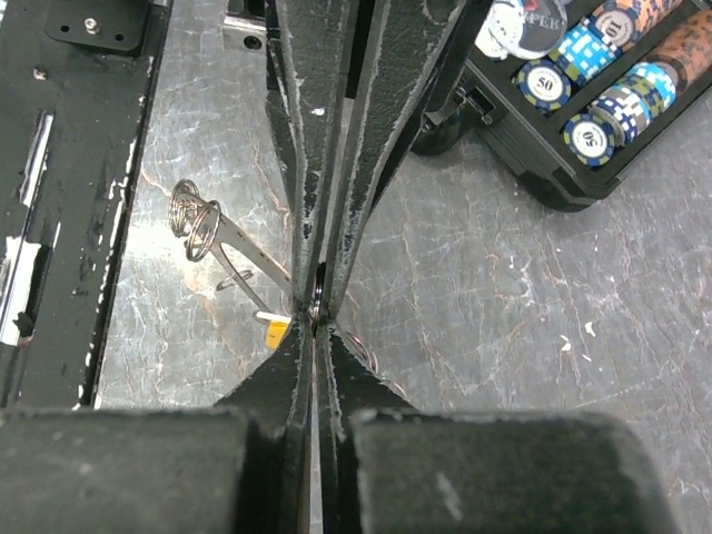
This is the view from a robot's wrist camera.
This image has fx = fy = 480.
How far does the spot at (116,146) lie from the point of view of this shot?
1: 90 centimetres
2: 55 centimetres
3: 34 centimetres
4: 21 centimetres
3

Less than 30 centimetres between the lens and the spot at (273,162)?
1: Yes
2: No
2

How far away from the viewer does the spot at (671,172) sit?
1: 29 centimetres
2: 43 centimetres
3: 62 centimetres
2

how far away is the spot at (11,215) from the camera in this shot
1: 118 centimetres
2: 31 centimetres
3: 61 centimetres
4: 16 centimetres
2

